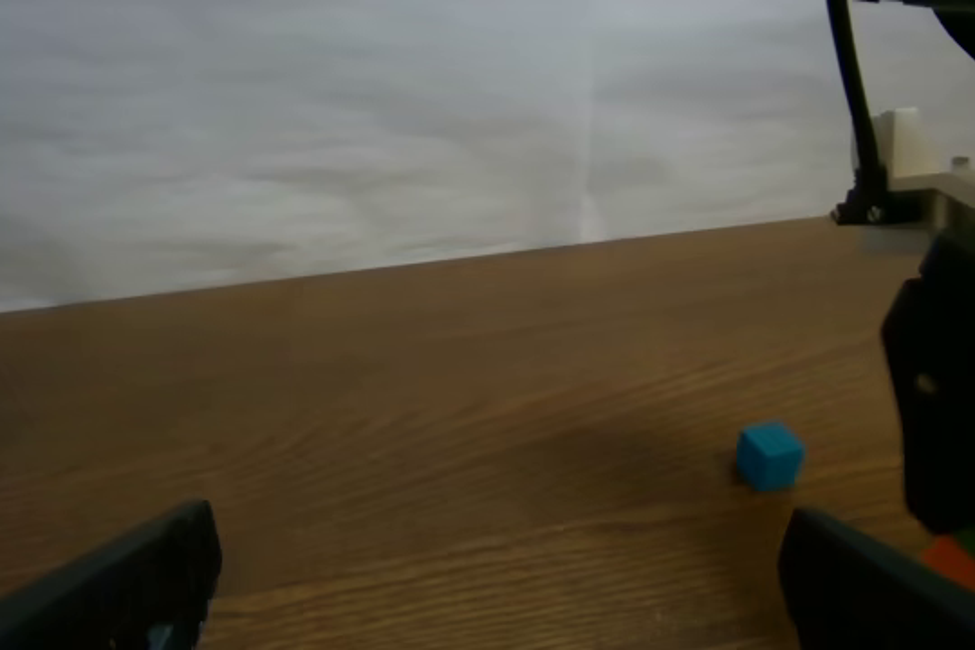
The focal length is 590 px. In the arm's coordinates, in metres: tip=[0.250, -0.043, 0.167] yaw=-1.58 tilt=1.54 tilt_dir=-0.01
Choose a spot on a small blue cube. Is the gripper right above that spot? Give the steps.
Small blue cube: at (768, 455)
Going straight down, the gripper lands: below the picture
Offset right in the picture ≈ 0.140 m
Offset up in the picture ≈ 0.196 m
Picture right, in the arm's axes = (cos(yaw), sin(yaw)) = (cos(-1.58), sin(-1.58)) = (-0.009, -1.000)
Picture up, in the arm's axes = (-sin(yaw), cos(yaw)) = (1.000, -0.009)
Move = offset right · picture right + offset up · picture up = 0.140 · (-0.009, -1.000) + 0.196 · (1.000, -0.009) = (0.195, -0.142) m
New position = tip + move = (0.250, -0.043) + (0.195, -0.142) = (0.445, -0.185) m
Distance to move = √(0.195² + (-0.142)²) = 0.241 m
Lined up (within 0.02 m)? 0.241 ≥ 0.02, so no
